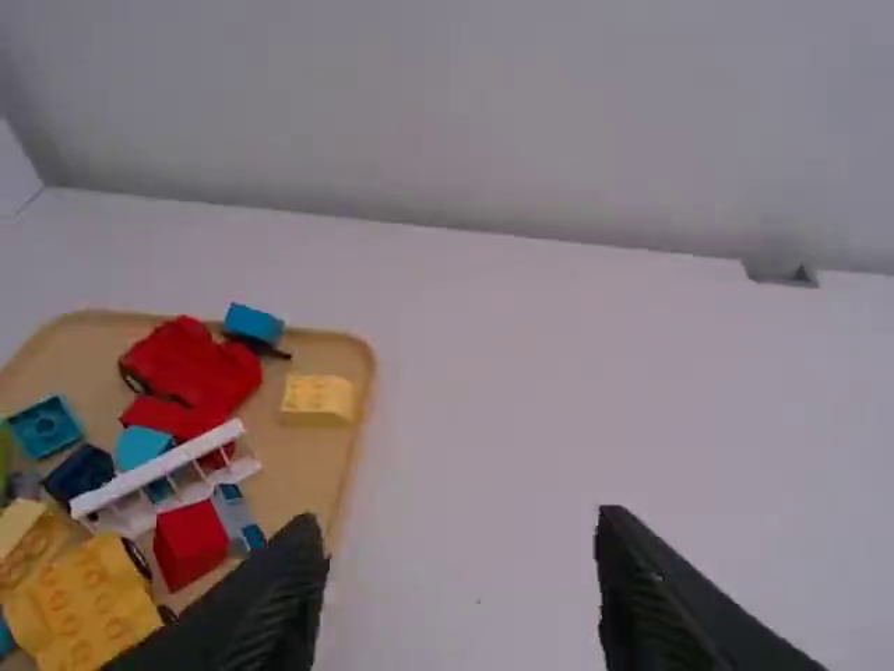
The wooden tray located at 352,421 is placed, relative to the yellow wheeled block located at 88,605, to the right in this shot.
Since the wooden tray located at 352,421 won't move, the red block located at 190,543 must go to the right in the image to meet it.
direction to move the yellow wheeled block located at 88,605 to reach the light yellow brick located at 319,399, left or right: right
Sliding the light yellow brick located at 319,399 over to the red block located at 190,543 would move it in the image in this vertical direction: down.
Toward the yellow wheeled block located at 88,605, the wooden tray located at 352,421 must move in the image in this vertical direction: down.
